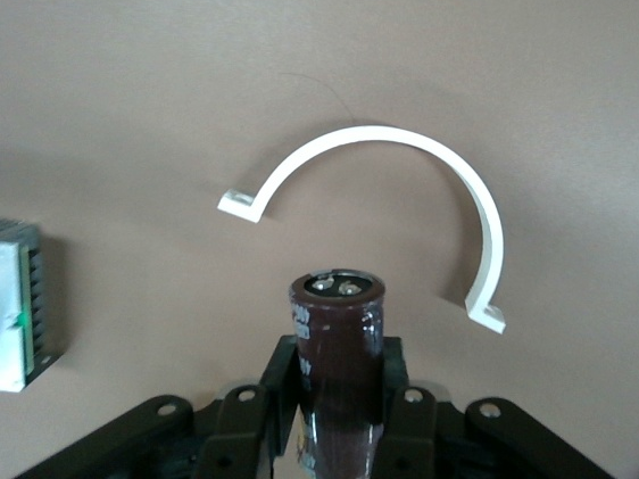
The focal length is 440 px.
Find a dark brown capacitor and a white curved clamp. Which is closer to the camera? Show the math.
Dark brown capacitor: pixel (337, 303), depth ~ 12.4 cm
White curved clamp: pixel (235, 203), depth ~ 26.2 cm
Comparison: 12.4 < 26.2
Answer: dark brown capacitor
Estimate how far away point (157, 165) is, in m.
0.279
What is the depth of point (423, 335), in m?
0.316
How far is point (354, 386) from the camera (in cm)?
12.8
